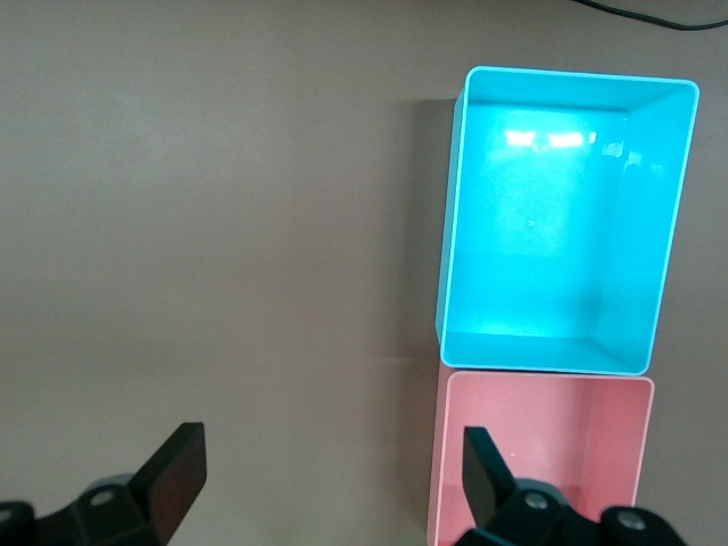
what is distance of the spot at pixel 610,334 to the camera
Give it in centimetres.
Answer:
56.0 cm.
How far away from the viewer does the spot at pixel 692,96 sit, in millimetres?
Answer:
437 mm.
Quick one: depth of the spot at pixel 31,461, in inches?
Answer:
24.6 in.
